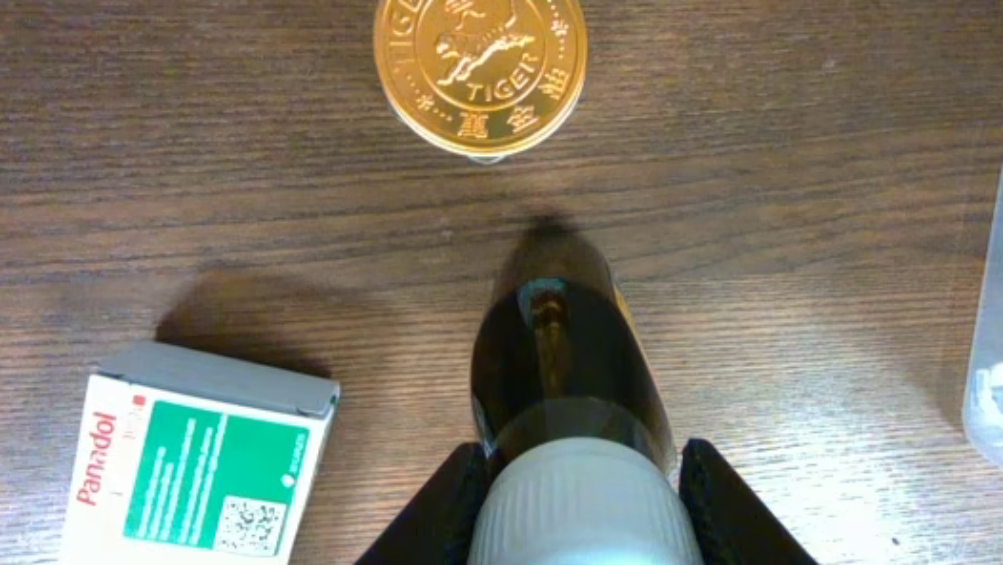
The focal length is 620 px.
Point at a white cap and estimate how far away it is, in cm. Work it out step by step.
Location: (582, 523)
Edges: (477, 517), (687, 517)
Size in the image = 687 - 477 = 210 px
Physical size ≈ 2.5 cm
Depth = focal length × physical size / size in the image = 620 × 2.5 / 210 = 7.4 cm
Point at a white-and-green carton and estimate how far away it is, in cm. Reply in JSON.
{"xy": [204, 424], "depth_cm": 14.0}
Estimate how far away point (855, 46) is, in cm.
17.6
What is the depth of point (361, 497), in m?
0.178
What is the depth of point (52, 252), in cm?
15.4
